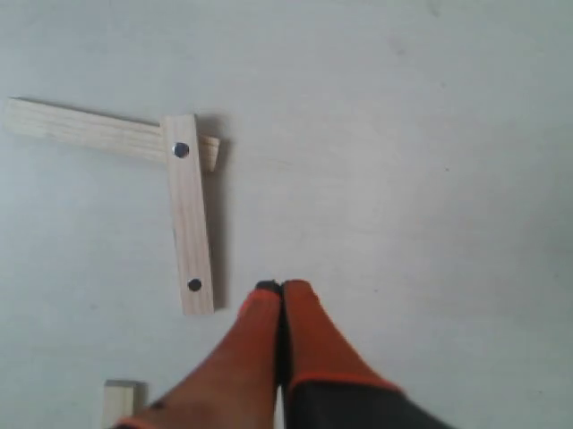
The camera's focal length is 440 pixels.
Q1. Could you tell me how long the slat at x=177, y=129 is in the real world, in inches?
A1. 4.2

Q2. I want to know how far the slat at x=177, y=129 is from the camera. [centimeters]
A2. 22.2

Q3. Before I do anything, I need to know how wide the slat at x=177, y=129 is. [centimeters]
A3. 1.7

